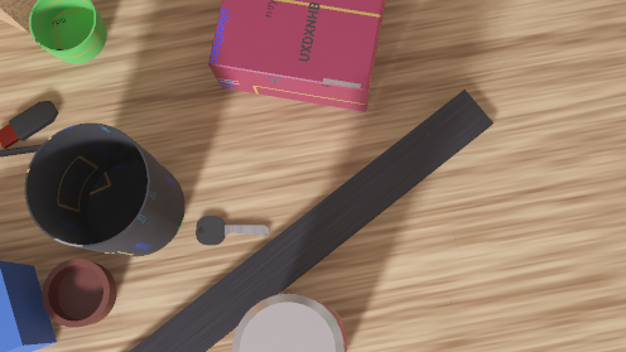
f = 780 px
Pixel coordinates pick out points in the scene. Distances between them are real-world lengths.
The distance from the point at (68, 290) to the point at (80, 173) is 8 cm.
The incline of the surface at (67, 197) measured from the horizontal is 89°.
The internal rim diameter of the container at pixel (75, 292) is 3 cm.
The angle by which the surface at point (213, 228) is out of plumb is 90°.
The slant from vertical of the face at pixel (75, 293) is 90°.
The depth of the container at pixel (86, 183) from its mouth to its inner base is 9 cm.
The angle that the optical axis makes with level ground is 79°.
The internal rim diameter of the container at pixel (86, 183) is 7 cm.
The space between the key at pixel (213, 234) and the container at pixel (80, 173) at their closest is 1 cm.
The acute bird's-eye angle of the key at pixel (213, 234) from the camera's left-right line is 0°.
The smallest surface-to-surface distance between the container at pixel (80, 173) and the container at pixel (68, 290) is 1 cm.
